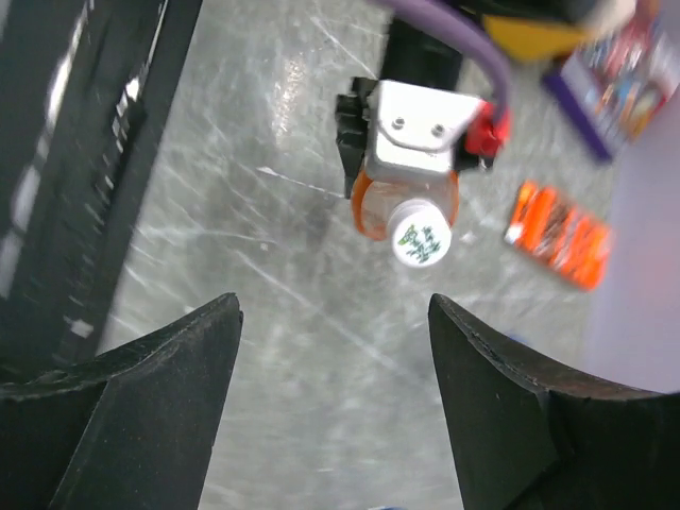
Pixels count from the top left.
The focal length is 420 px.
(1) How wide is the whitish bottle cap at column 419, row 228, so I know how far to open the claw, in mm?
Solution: 29
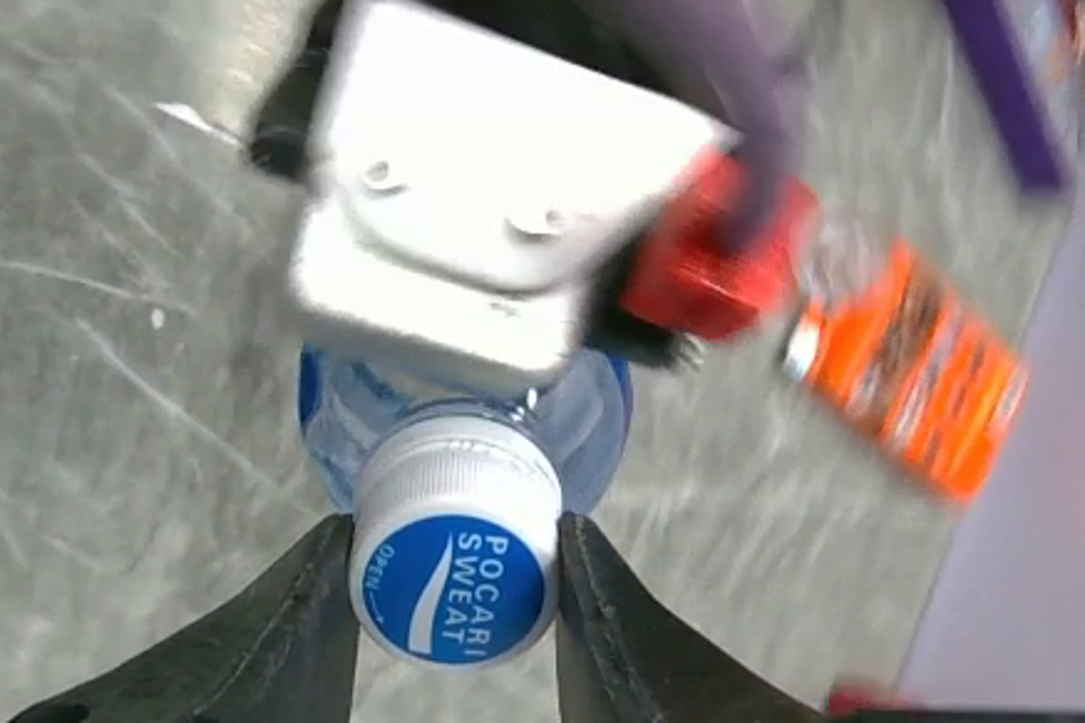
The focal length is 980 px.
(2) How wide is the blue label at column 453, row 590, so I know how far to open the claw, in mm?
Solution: 25
